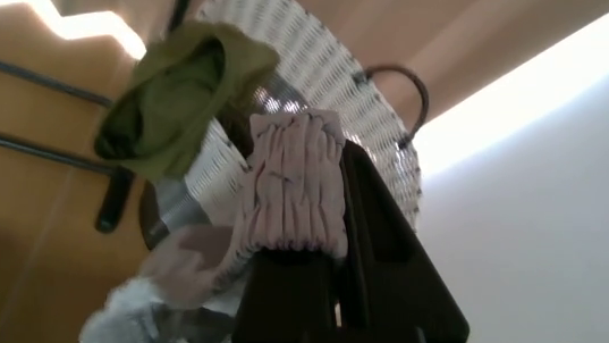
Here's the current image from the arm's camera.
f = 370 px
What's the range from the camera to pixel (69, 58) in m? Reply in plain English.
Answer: About 0.820 meters.
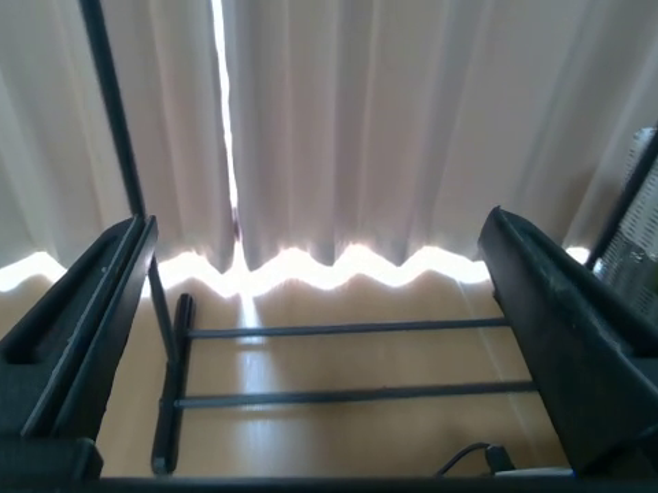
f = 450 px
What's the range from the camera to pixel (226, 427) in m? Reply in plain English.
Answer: About 0.817 meters.
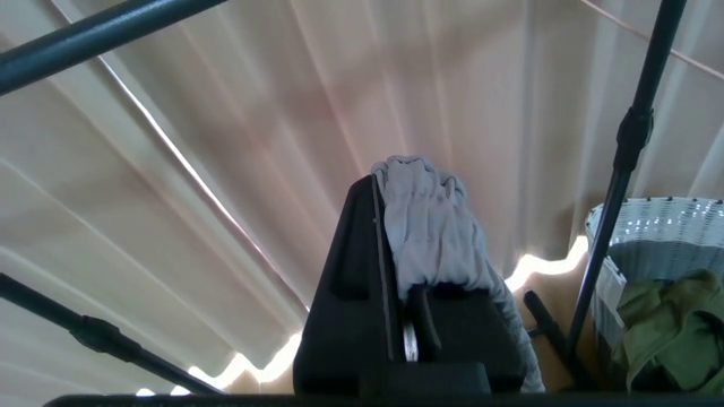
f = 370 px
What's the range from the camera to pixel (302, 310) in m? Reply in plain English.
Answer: About 1.048 meters.
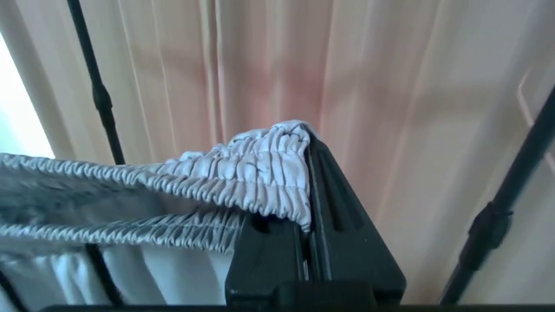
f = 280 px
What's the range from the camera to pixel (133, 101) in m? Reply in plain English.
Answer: About 0.928 meters.
